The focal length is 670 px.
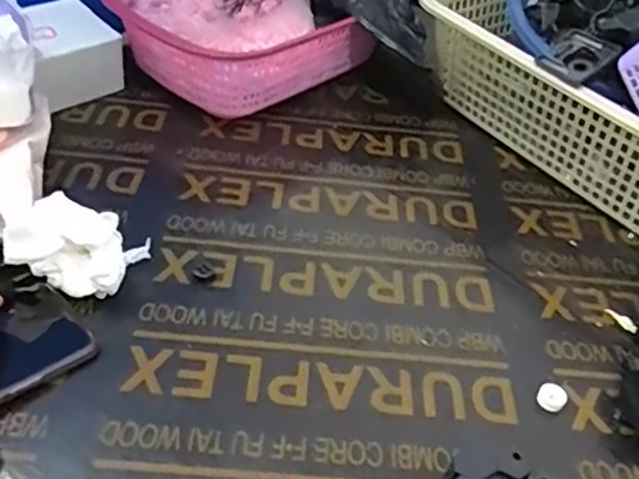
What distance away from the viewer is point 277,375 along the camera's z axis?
0.454 meters

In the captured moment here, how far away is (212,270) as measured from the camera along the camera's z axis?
20.36 inches

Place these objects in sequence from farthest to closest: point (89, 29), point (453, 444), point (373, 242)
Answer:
point (89, 29) > point (373, 242) > point (453, 444)

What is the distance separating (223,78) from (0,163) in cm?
21.8

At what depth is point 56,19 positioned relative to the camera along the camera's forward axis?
652 mm

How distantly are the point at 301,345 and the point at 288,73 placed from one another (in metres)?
0.311

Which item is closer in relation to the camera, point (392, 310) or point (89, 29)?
point (392, 310)

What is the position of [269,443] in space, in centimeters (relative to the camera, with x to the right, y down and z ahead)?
(-3.1, 12.7, 41.8)

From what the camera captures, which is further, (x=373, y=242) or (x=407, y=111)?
(x=407, y=111)

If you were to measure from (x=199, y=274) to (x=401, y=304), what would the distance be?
0.509ft

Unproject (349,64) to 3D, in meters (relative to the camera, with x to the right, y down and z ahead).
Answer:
(0.034, -0.196, 0.750)

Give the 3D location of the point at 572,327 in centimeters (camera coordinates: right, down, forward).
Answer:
(19.4, 6.8, 51.5)

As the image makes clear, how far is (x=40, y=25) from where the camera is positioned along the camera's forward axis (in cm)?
62.5

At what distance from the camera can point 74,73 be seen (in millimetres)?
640

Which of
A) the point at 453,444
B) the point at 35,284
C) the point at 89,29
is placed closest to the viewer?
the point at 453,444

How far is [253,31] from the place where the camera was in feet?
2.211

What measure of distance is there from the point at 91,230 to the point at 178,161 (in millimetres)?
163

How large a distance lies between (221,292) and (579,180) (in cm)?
34.9

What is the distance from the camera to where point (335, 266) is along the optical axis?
1.759ft

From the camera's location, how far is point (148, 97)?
27.11 inches

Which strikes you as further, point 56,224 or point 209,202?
point 209,202

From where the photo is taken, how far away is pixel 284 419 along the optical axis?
1.415ft

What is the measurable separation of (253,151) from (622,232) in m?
0.348
